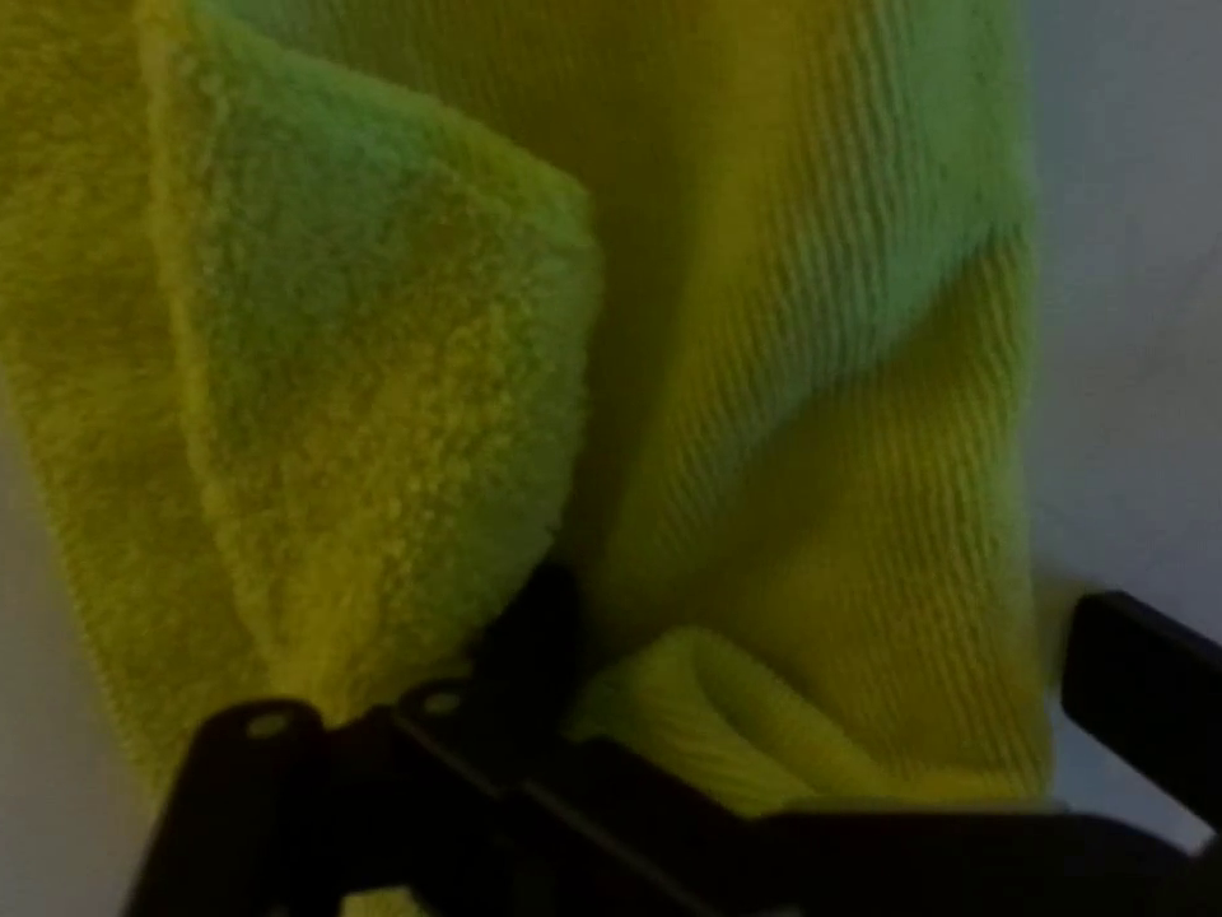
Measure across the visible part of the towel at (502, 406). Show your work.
Real size ≈ 14.8 cm
Edge pixels: (13, 406), (1021, 406)
Size in the image = 1021 - 13 = 1008 px
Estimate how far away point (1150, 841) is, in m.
0.091
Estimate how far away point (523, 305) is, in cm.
12.0
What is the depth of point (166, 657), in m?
0.154
